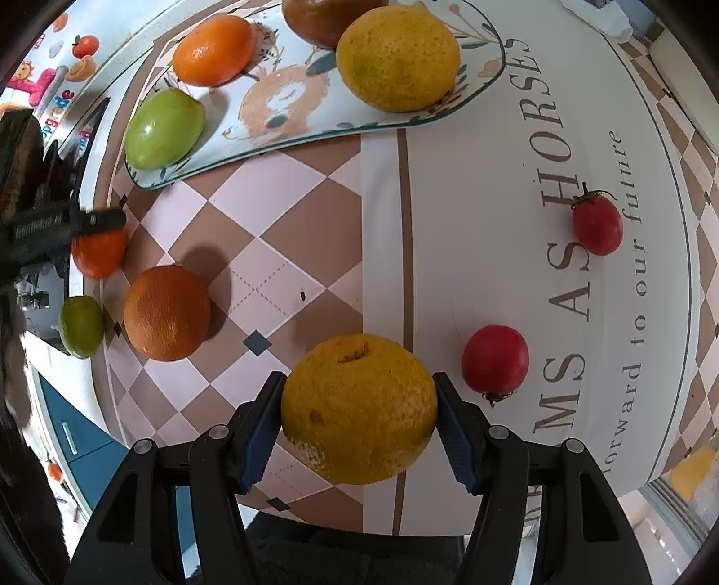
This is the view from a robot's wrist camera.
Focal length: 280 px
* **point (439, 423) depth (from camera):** 3.8 in
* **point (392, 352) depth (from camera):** 3.7 in
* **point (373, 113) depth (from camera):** 4.6 in
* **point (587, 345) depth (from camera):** 4.4 in
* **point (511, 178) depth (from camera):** 4.6 in
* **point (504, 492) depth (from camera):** 1.9 in
